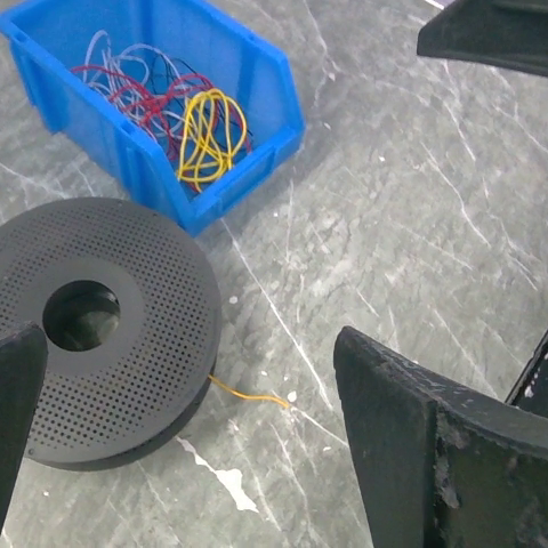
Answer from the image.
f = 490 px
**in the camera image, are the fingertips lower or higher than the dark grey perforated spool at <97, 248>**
Lower.

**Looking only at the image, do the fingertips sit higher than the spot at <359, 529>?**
Yes.

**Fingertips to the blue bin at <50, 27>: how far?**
41.2 cm.

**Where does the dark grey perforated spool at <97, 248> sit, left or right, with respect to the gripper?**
Left.

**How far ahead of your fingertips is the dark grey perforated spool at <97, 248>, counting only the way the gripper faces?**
17.0 cm.

